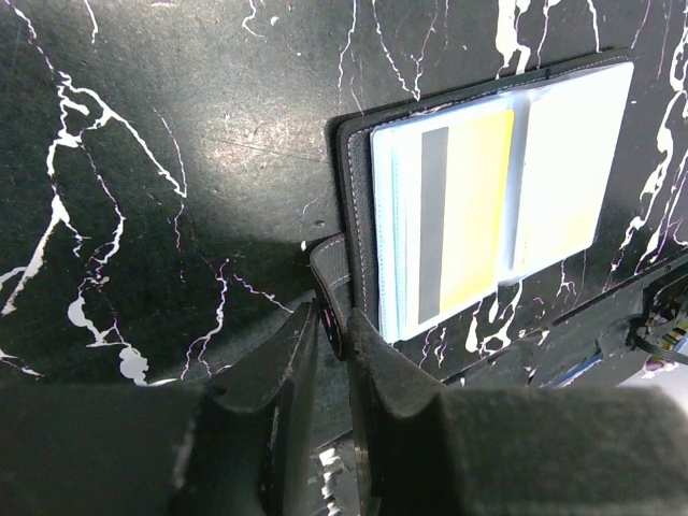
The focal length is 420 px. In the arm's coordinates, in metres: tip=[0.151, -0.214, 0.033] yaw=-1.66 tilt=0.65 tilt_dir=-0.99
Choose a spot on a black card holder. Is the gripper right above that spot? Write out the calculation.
Black card holder: pixel (345, 260)
Spot straight below the gripper: (331, 314)
Offset right in the image ≈ 0.016 m
Offset up in the image ≈ 0.009 m
Image right, in the arm's axes = (cos(yaw), sin(yaw)) = (cos(-1.66), sin(-1.66)) = (-0.089, -0.996)
Image up, in the arm's axes = (-sin(yaw), cos(yaw)) = (0.996, -0.089)
Move = offset right × image right + offset up × image up = 0.016 × (-0.089, -0.996) + 0.009 × (0.996, -0.089) = (0.008, -0.017) m
Target = tip + move = (0.151, -0.214) + (0.008, -0.017) = (0.159, -0.231) m
Distance to move = √(0.008² + (-0.017)²) = 0.019 m
Lined up (within 0.02 m)? 0.019 < 0.02, so yes
